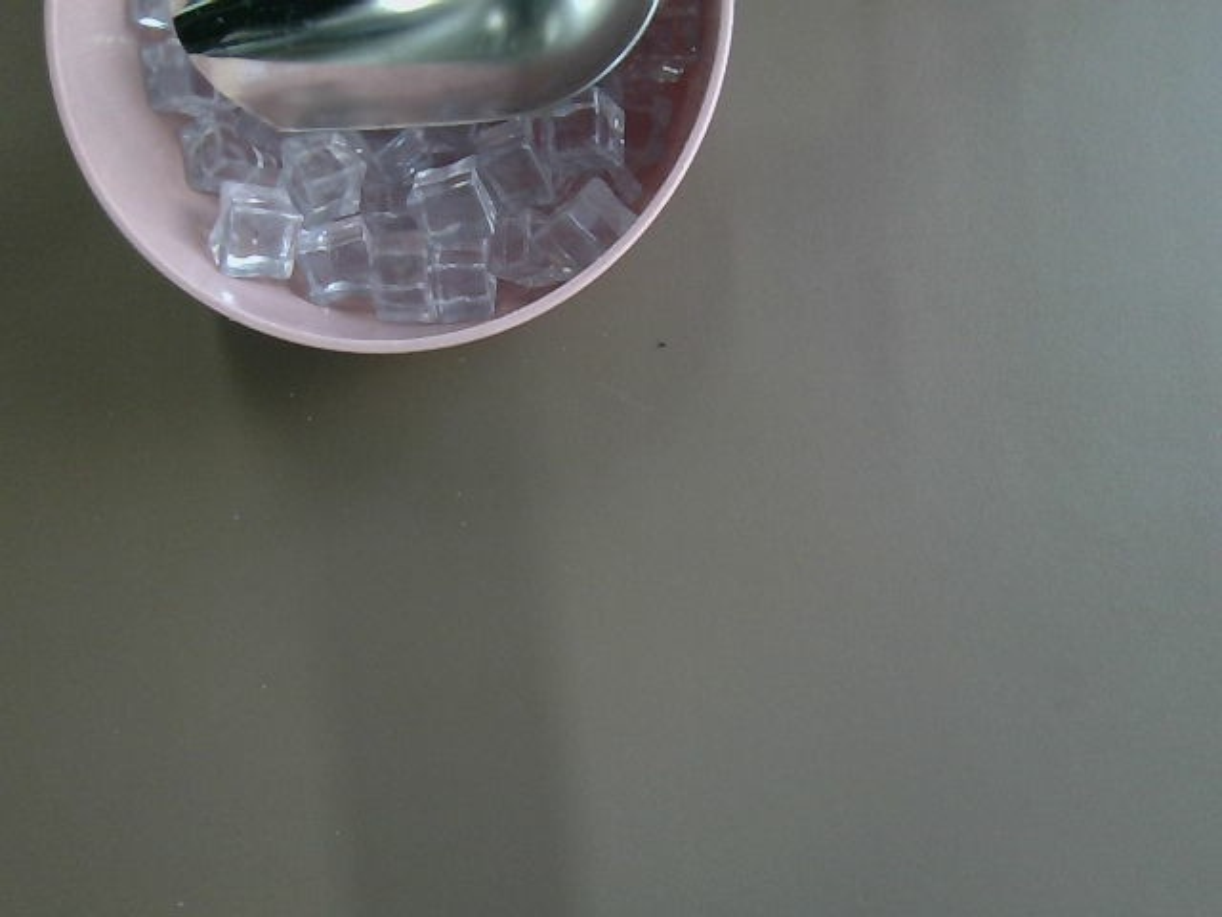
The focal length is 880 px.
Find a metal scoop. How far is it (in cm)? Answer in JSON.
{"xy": [308, 65], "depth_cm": 26.3}
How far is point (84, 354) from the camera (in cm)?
35.7
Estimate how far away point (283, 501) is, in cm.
35.4
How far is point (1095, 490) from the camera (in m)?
0.336
